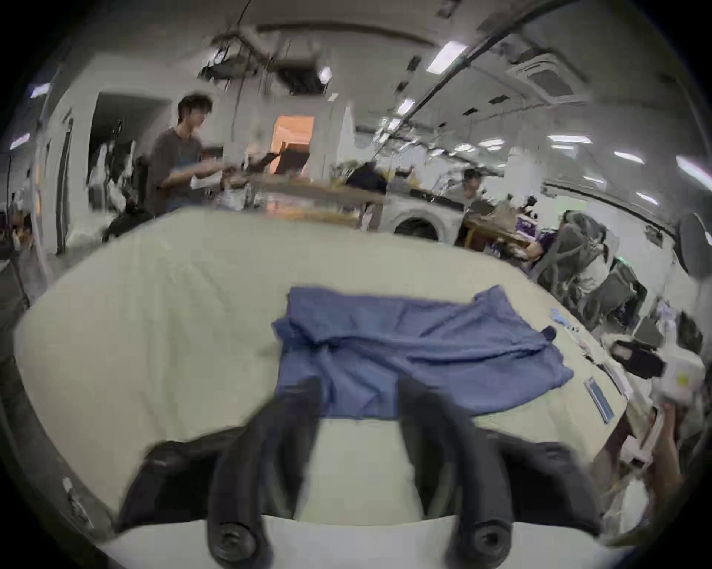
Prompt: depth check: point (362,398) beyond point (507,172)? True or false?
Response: False.

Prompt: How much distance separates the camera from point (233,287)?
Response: Its depth is about 380 mm.

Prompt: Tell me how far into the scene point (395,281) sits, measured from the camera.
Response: I'd estimate 567 mm.

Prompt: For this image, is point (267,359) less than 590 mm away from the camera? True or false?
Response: True.

